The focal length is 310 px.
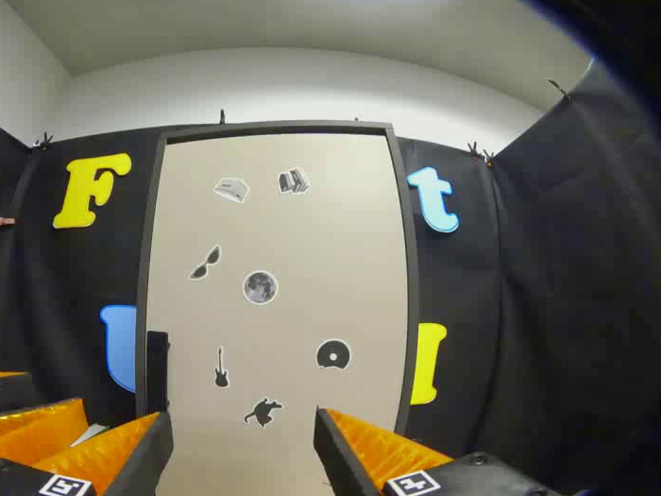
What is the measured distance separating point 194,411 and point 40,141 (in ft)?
5.007

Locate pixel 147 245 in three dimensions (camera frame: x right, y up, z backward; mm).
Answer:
(-266, 10, -386)

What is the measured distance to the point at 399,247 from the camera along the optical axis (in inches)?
15.73

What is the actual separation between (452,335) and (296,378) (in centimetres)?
64.6

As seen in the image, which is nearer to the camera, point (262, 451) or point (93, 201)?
point (262, 451)

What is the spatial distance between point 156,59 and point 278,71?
2.824ft

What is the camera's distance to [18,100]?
82.9cm

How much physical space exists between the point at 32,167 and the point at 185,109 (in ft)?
2.649

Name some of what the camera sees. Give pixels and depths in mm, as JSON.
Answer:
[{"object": "cabinet", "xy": [411, 309], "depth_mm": 375}, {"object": "handle", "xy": [157, 369], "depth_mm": 307}]

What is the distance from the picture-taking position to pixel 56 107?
1.156m

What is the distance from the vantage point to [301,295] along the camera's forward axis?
37.9 cm

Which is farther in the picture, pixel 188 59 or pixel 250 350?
pixel 188 59

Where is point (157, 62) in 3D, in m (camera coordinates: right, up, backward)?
(-0.957, 1.420, -1.377)

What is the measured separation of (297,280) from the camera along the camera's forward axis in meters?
0.384

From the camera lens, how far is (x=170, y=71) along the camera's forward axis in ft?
4.442

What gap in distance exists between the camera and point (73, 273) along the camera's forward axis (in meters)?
0.701

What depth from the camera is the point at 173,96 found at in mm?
1273

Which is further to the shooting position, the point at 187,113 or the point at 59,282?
the point at 187,113
